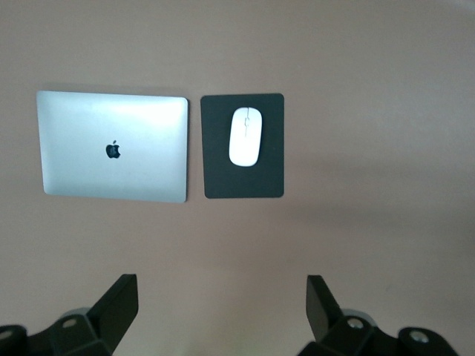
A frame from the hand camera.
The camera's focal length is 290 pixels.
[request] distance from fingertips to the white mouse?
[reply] 42.9cm.
